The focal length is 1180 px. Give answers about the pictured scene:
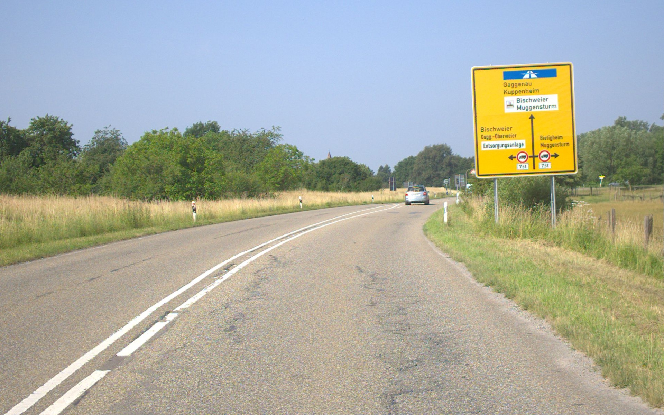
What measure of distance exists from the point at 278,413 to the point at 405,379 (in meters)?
1.68

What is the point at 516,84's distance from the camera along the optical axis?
36407 mm

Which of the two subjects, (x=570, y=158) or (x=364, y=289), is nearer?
(x=364, y=289)

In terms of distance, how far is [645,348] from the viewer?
9811 millimetres

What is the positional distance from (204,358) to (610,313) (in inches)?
203

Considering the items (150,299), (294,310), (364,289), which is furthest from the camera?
(364,289)

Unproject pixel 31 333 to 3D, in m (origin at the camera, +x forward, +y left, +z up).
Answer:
(12.14, 3.05, -1.32)

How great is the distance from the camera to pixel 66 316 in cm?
1369

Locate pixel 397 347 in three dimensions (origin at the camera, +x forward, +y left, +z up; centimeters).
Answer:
(1109, -64, -134)

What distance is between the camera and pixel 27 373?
9.57 metres

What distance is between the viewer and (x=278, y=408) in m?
8.04

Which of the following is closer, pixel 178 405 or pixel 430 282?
pixel 178 405

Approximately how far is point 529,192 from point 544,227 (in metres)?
4.96

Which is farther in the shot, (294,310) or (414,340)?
(294,310)

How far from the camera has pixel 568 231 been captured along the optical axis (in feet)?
109

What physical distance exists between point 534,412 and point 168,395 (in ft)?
8.70

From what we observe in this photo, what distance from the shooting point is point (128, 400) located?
8421mm

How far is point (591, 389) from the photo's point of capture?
341 inches

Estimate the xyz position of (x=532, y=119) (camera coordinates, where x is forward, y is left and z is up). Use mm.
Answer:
(36379, -6208, 2570)

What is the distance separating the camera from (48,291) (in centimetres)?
1683

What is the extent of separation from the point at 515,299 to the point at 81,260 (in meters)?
11.6

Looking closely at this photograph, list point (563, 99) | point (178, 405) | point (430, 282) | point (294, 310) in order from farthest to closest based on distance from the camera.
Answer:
1. point (563, 99)
2. point (430, 282)
3. point (294, 310)
4. point (178, 405)

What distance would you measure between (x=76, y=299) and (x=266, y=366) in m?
6.47
